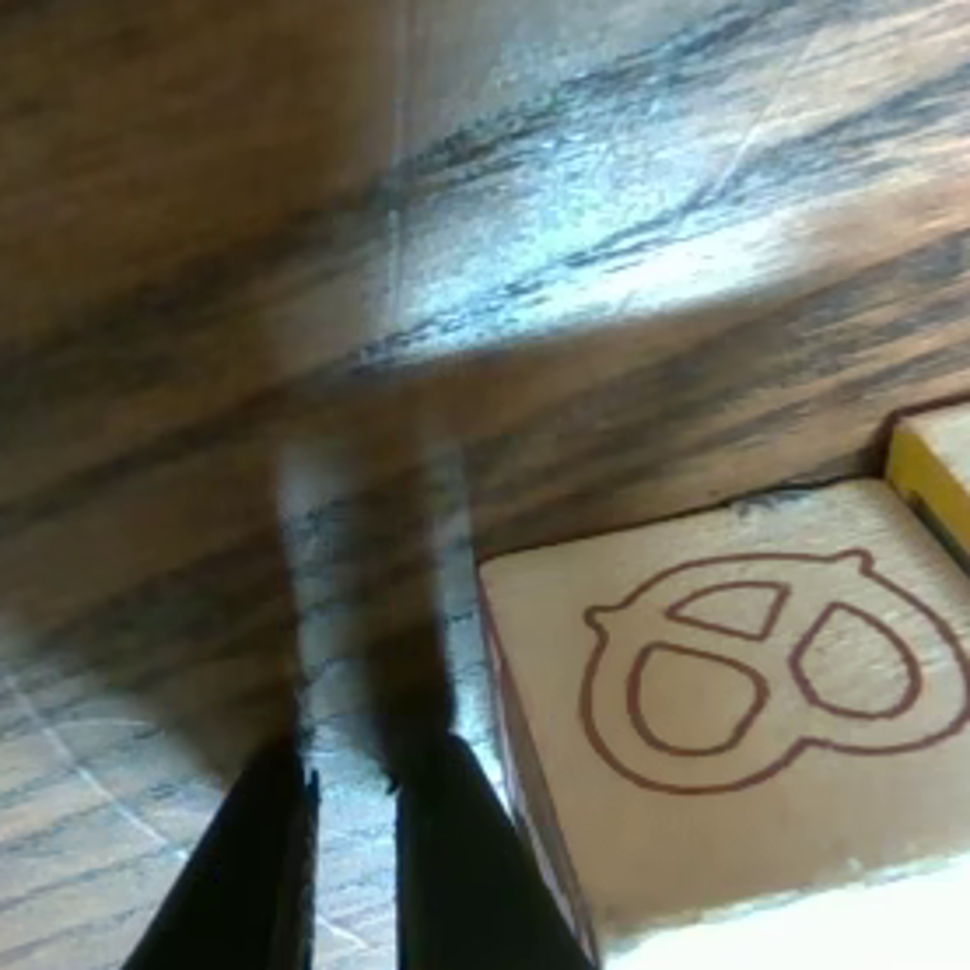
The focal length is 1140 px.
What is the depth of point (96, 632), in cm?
8.2
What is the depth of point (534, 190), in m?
0.07
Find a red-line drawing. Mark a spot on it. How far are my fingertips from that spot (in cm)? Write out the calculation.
Where the fingertips would meet: pixel (324, 796), depth ≈ 9.5 cm
Red-line drawing: pixel (817, 586), depth ≈ 7.5 cm
Forward = object depth - fingertip depth = 7.5 - 9.5 = -2.0 cm
Right of the fingertips ≈ 3.3 cm
Down from the fingertips ≈ -2.1 cm
Distance = sqrt(forward^2 + right^2 + down^2) = sqrt((-2.0)^2 + 3.3^2 + (-2.1)^2) = 4.4 cm
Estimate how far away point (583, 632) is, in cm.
7.6
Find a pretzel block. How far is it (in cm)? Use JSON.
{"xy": [842, 831], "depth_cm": 6.3}
